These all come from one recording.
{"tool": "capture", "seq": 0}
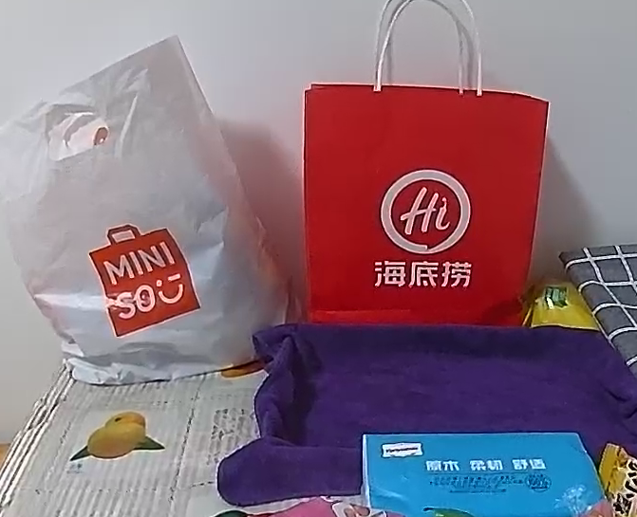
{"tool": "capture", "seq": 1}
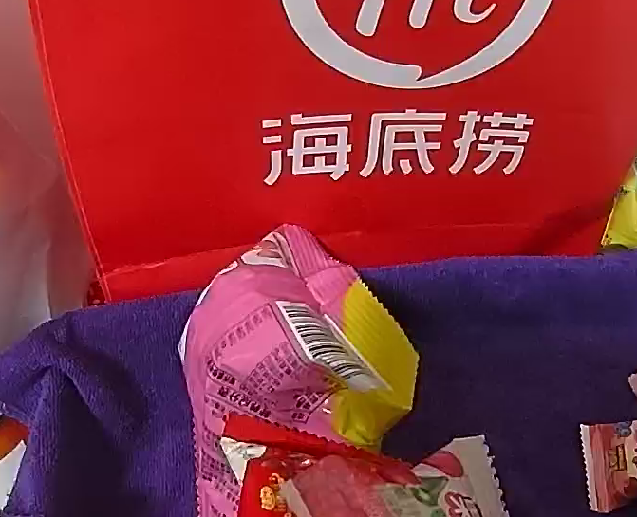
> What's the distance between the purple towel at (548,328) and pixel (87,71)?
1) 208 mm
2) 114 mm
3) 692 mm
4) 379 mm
1)
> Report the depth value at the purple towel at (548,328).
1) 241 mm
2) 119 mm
1)
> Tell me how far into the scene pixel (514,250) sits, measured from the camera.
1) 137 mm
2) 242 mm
2)
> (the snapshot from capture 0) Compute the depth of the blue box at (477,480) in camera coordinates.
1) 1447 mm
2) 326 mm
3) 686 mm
2)
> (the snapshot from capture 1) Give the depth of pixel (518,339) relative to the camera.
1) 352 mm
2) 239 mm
2)
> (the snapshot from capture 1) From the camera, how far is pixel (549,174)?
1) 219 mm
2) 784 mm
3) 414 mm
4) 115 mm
1)
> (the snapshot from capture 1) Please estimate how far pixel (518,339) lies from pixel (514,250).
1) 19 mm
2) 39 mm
2)
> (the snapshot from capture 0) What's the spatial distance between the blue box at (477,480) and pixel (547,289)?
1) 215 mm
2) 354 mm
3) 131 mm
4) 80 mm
2)
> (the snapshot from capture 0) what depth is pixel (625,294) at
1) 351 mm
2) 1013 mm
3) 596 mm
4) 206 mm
3)
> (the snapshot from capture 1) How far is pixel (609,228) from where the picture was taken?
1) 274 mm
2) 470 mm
1)
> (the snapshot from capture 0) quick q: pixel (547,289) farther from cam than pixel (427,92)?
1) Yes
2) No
1)
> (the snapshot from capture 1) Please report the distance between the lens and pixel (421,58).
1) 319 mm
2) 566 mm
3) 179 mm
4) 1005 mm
3)
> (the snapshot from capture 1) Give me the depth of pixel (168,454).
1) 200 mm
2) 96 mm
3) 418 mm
1)
